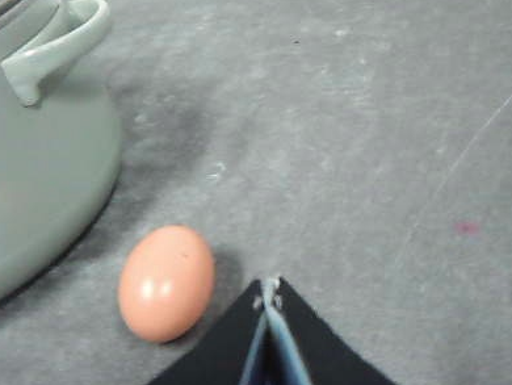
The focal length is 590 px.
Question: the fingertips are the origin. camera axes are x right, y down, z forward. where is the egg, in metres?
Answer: (-0.045, 0.019, 0.127)

